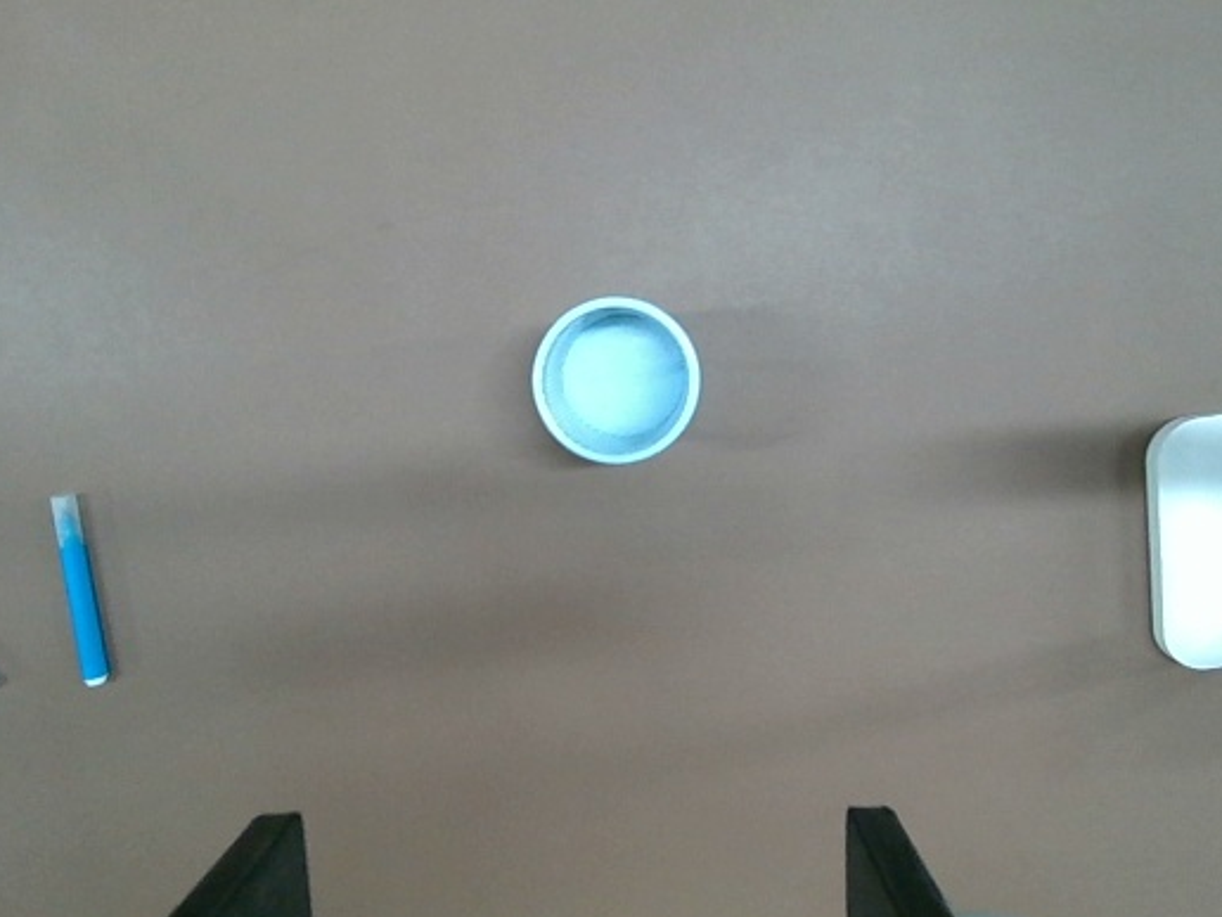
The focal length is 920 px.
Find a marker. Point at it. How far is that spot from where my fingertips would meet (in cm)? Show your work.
Where the fingertips would meet: at (577, 825), depth ≈ 16.4 cm
Marker: at (67, 505), depth ≈ 60.6 cm
Ahead = object depth - fingertip depth = 60.6 - 16.4 = 44.2 cm
Right of the fingertips ≈ -36.9 cm
Down from the fingertips ≈ -5.0 cm
Straight-line distance = √(ahead² + right² + down²) = √(44.2² + (-36.9)² + (-5.0)²) = 57.8 cm
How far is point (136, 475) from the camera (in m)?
0.61
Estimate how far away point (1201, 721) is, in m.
0.62
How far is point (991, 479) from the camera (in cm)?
59.6
